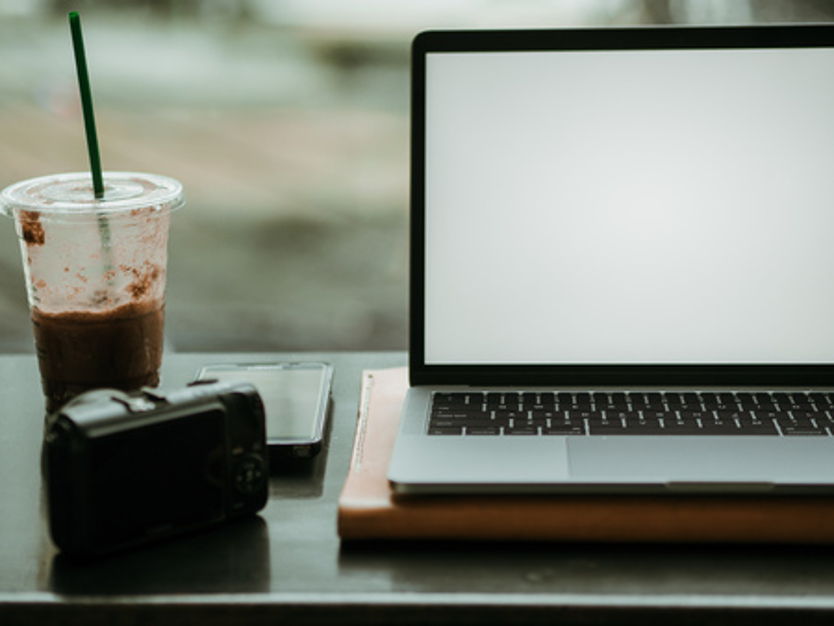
[request] In three-dimensional space, how far apart are the smartphone at (286, 402) and the black camera at (152, 465) (cm)?
[reply] 16.0cm
[request] What's the camera depth reading for the black camera (cm)?
[reply] 68.0cm
[request] which is deeper the point at (2, 532) or the point at (540, 325)
[reply] the point at (540, 325)
[request] Between the point at (2, 532) and the green straw at (88, 104), how far is it (cm)?
[reply] 23.7cm
[request] Tell me the distance from the camera to the green straw. Report lengths in cm.
[reply] 80.0cm
[request] What's the distance to the smartphone from the camera position (cm)?
[reply] 83.2cm
[request] Measure the point at (540, 325) to the point at (762, 250), straight line. Report lengths in cm.
[reply] 13.1cm
